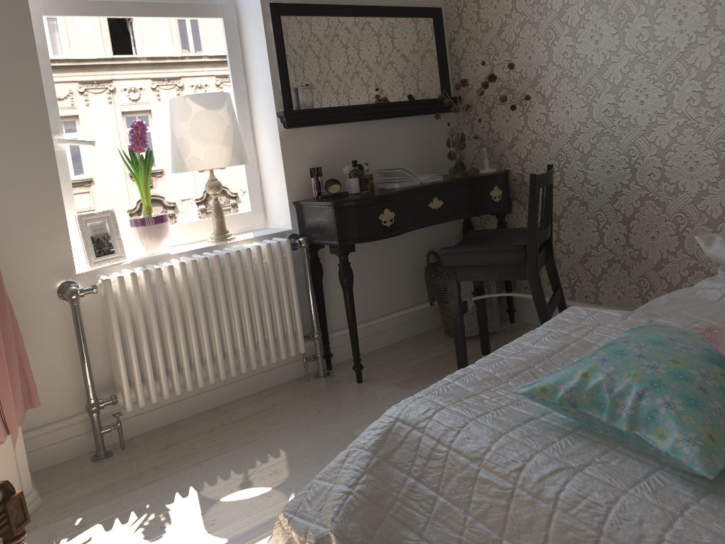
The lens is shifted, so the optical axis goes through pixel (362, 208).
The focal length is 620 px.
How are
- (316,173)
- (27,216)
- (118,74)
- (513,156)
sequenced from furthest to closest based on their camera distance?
1. (513,156)
2. (316,173)
3. (118,74)
4. (27,216)

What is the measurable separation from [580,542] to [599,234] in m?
2.17

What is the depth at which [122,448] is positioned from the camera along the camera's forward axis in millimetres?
2408

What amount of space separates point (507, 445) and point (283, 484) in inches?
45.5

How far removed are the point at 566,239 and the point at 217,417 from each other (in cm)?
181

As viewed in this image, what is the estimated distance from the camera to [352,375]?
2.89 metres

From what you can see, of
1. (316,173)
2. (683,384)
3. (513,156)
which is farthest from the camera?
(513,156)

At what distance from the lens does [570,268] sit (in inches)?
120

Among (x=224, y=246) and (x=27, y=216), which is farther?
(x=224, y=246)

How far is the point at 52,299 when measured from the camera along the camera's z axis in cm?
235

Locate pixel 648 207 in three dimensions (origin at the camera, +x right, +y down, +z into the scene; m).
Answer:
(1.22, -0.01, 2.67)

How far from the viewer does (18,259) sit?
7.50 feet

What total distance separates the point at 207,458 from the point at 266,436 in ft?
0.75

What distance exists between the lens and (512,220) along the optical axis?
3303 millimetres

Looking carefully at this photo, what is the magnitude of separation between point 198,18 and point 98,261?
1.22 meters

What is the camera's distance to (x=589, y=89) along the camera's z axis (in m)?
2.81

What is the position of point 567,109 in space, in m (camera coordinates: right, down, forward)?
(0.96, -0.47, 2.92)

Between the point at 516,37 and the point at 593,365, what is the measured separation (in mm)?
2327

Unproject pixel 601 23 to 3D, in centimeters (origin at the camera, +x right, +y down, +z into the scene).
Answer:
(104, -80, 271)

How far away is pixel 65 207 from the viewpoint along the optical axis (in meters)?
2.60

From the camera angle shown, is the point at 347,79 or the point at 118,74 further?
the point at 347,79

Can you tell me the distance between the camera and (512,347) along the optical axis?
1.50 meters

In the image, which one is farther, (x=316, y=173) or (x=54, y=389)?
(x=316, y=173)
